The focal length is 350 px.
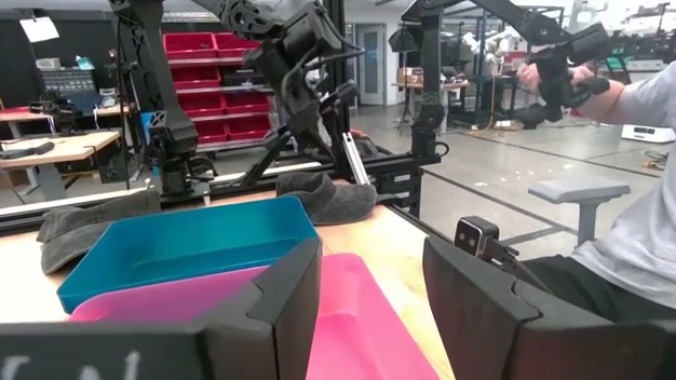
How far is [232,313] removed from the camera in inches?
2.44

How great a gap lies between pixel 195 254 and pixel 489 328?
0.52m

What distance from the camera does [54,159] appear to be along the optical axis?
166.9 centimetres

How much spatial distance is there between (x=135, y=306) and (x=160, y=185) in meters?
0.50

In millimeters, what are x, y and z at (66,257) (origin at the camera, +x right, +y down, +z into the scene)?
(-380, 94, 487)

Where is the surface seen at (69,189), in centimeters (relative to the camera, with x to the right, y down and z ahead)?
(-158.2, -0.3, 205.7)

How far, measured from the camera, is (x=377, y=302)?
0.31m

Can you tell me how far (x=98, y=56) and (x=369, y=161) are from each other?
12.991 feet

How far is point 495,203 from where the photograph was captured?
273.7 centimetres

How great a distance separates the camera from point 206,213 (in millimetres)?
505

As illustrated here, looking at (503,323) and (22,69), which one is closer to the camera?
(503,323)

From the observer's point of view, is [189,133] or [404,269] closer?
[404,269]

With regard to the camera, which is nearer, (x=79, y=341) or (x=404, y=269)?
(x=79, y=341)

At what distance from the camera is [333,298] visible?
14.50 inches

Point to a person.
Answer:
[654, 229]

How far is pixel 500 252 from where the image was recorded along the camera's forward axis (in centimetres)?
42.1

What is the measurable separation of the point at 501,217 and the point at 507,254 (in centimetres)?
229.7

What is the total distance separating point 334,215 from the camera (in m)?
0.61
